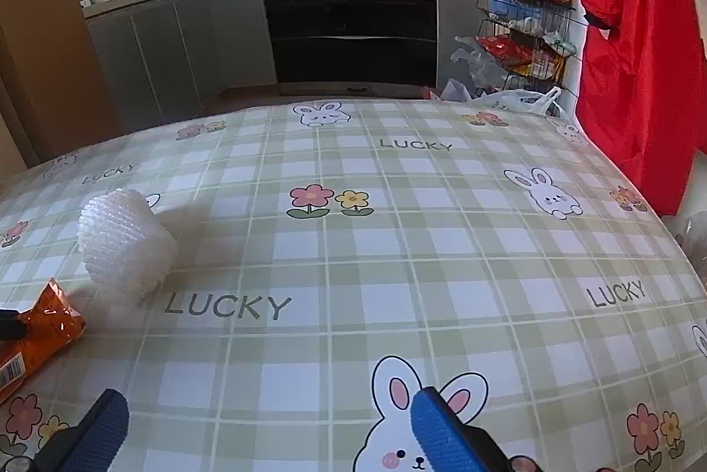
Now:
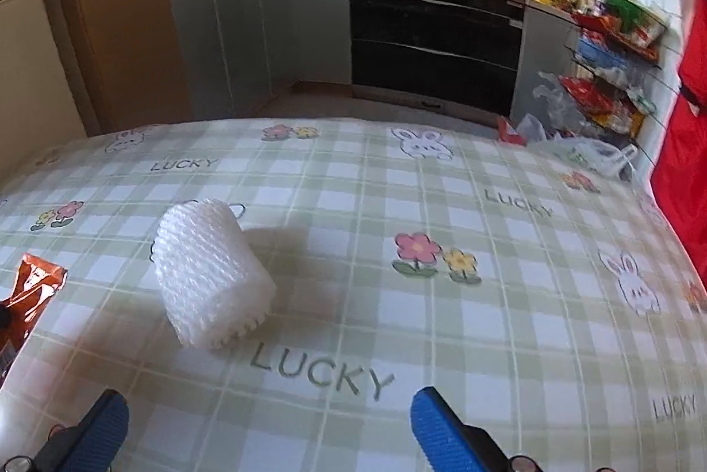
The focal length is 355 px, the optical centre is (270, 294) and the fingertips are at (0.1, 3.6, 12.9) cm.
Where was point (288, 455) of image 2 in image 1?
[200, 378]
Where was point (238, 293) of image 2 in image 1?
[140, 249]
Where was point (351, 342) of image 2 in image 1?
[250, 278]
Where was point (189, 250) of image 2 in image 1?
[102, 226]
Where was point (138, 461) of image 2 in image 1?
[78, 409]
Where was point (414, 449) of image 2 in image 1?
[316, 356]
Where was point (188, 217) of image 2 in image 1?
[101, 203]
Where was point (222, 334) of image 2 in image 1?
[137, 290]
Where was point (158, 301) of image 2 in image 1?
[90, 281]
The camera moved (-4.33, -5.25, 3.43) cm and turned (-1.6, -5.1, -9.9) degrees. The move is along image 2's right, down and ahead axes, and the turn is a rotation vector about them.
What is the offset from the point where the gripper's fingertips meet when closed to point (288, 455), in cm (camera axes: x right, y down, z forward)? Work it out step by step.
In image 1: (200, 378)
Lens distortion: too large to triangulate
Estimated depth ≈ 19.0 cm
Right of the camera ≈ 1.0 cm
Down from the camera ≈ 9.3 cm
Offset = (right, down, depth) - fingertips = (1.0, 9.3, 19.0) - (0.1, 3.6, 12.9) = (0.9, 5.7, 6.1) cm
Between the fingers? no
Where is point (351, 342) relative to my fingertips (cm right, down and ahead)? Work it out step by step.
In image 1: (250, 278)
Lens distortion: small
Without the rotation = (250, 278) rotated by (1.6, 5.1, 9.9) degrees = (285, 268)
Parallax in y = 268 - 342 = -74 px
Pixels from centre = 268 - 294 = -26 px
Depth = (focal length × move down - pixels from centre × move ahead) / parallax = (355 × (-5.25) - (-26) × 3.43) / (-74) = (-1863.75 - (-89.18)) / (-74) = -1774.57 / (-74) = 24.0 cm
Right of the camera ≈ 5.6 cm
Down from the camera ≈ 3.3 cm
Offset = (right, down, depth) - fingertips = (5.6, 3.3, 24.0) - (0.1, 3.6, 12.9) = (5.5, -0.3, 11.1) cm
Between the fingers? no
